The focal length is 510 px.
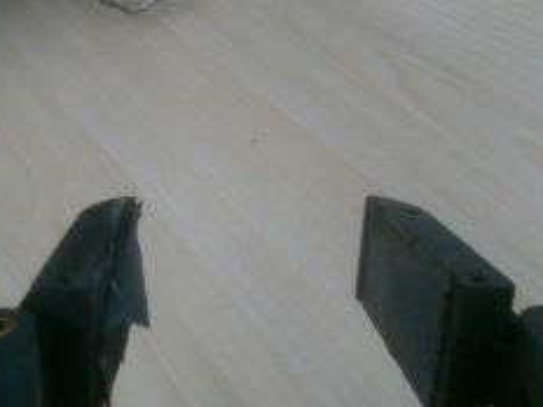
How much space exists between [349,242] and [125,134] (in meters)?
0.123

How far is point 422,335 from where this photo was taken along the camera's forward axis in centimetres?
8.1

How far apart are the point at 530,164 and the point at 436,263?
185mm

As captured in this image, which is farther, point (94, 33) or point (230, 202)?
point (94, 33)

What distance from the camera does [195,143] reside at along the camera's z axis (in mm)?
247

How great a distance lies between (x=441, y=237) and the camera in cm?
8.5

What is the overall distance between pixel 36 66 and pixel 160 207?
0.136m

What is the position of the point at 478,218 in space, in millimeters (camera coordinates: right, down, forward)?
(84, 6, 221)

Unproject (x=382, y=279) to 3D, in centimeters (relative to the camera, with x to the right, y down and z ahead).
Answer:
(2.0, 1.4, 9.5)

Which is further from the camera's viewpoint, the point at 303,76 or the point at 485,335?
the point at 303,76

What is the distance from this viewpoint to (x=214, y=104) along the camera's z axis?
26.4cm

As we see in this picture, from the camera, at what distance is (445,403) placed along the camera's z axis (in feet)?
0.256

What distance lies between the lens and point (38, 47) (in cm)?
29.4

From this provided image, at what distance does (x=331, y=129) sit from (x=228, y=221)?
7.1 centimetres

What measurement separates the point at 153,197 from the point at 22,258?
63 millimetres

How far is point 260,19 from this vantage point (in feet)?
1.005

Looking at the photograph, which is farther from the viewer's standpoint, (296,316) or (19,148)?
(19,148)

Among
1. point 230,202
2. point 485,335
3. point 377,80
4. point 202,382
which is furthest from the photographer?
point 377,80

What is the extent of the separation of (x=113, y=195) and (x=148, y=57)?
0.100 m

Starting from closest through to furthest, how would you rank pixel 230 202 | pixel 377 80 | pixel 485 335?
pixel 485 335 < pixel 230 202 < pixel 377 80

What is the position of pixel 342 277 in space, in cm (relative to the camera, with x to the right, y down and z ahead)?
(2.7, 2.9, 20.5)

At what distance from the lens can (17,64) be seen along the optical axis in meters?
0.286

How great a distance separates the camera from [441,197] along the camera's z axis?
0.228 metres
